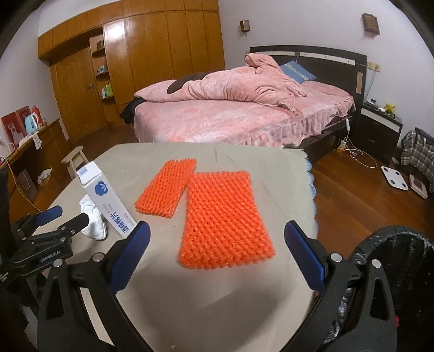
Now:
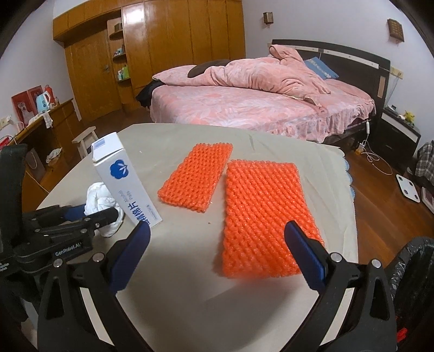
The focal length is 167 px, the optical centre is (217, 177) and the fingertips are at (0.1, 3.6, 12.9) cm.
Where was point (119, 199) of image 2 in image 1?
[103, 211]
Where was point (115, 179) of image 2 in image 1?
[99, 196]
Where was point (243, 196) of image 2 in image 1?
[199, 202]
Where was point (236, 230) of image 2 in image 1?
[191, 230]
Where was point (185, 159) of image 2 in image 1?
[156, 176]
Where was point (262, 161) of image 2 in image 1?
[217, 172]
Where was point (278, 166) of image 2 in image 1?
[232, 175]
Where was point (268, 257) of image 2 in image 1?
[215, 249]
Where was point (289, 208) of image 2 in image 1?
[238, 210]
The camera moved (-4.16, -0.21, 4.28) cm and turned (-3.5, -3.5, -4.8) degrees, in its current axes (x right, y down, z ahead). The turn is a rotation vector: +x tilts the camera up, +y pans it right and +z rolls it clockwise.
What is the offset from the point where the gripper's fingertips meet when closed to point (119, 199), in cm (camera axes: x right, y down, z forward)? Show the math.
In image 1: (103, 211)
Lens distortion: too large to triangulate
Estimated depth ≈ 13.2 cm
Right of the camera ≈ -8.9 cm
Down from the camera ≈ 2.0 cm
From the fingertips = (right, down, depth) - fingertips = (-8.9, 2.0, 13.2) - (0.1, 3.6, 12.9) = (-9.0, -1.6, 0.3) cm
If I closed now, would that point be between the fingertips? no
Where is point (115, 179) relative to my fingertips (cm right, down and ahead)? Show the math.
In image 1: (99, 196)
Lens distortion: too large to triangulate
Estimated depth ≈ 12.2 cm
Right of the camera ≈ -8.6 cm
Down from the camera ≈ 0.2 cm
From the fingertips = (right, down, depth) - fingertips = (-8.6, 0.2, 12.2) - (0.1, 3.6, 12.9) = (-8.7, -3.4, -0.7) cm
If I closed now, would that point be between the fingertips? no
